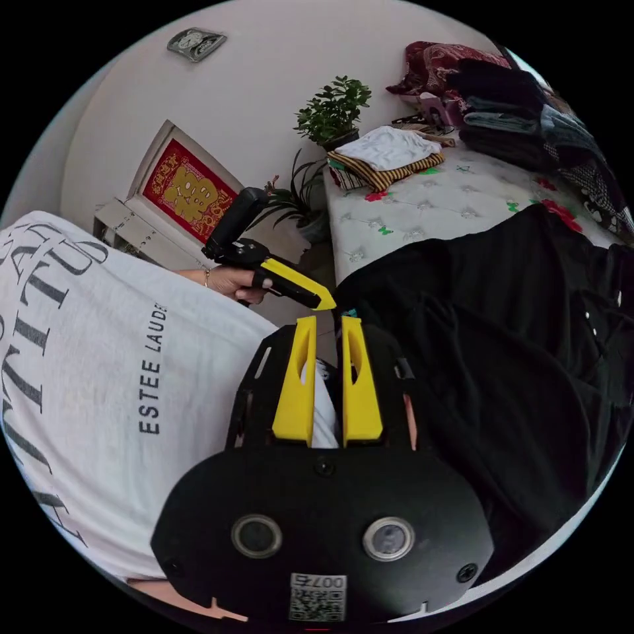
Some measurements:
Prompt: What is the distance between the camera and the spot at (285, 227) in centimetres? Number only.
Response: 139.7

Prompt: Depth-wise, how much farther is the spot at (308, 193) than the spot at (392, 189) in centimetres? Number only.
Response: 67.8

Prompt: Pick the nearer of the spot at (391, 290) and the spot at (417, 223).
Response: spot at (391, 290)

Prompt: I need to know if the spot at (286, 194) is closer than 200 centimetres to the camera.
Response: yes

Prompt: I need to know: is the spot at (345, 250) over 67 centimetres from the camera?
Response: no

